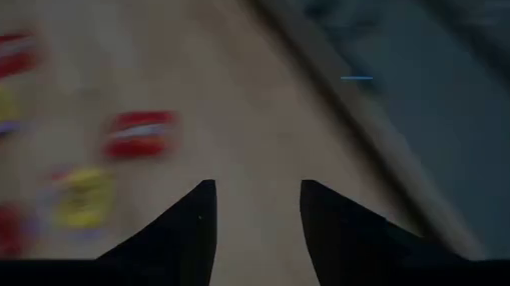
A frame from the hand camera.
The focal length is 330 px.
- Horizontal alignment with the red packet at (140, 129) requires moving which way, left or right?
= left
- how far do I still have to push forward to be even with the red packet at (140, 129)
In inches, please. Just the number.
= 11.1
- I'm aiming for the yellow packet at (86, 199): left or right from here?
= left
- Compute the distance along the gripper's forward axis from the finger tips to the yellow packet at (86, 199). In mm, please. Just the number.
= 230
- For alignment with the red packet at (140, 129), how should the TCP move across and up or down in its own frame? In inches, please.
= left by 4.8, then down by 3.0
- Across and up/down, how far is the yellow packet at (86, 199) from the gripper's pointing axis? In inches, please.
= left by 7.0, then down by 5.6
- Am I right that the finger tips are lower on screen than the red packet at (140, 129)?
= yes
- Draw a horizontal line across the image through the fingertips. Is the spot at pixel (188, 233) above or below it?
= below
